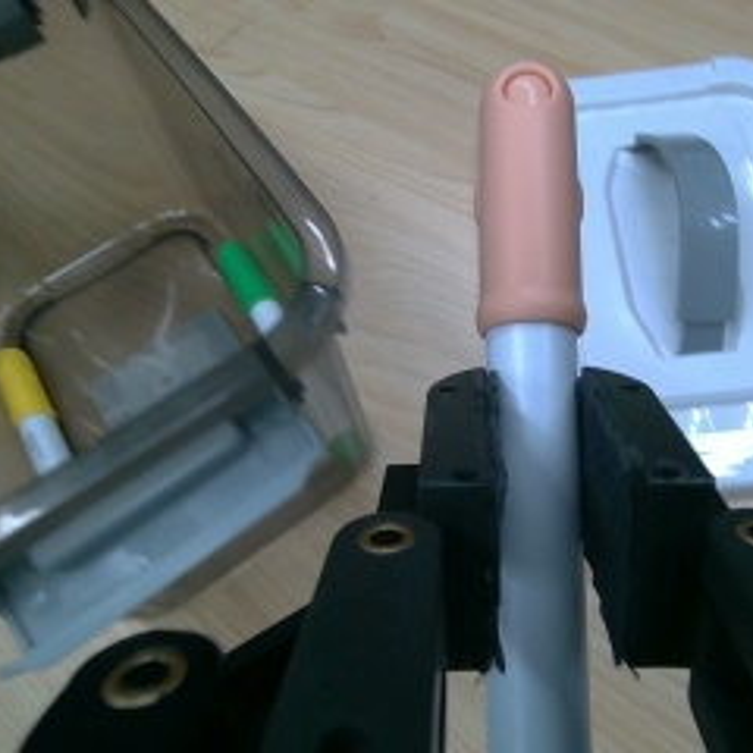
[request] Suppose the cap at (531, 202) gets bumped rightward in the photo. Does that move it toward the centre?
[reply] no
[request] Once the photo is flipped left to right, which side of the frame holds the cap at (531, 202), left or right?
[reply] left
[request] On which side should I place a label so it stays clear of the container at (189, 456), left or right?
[reply] right
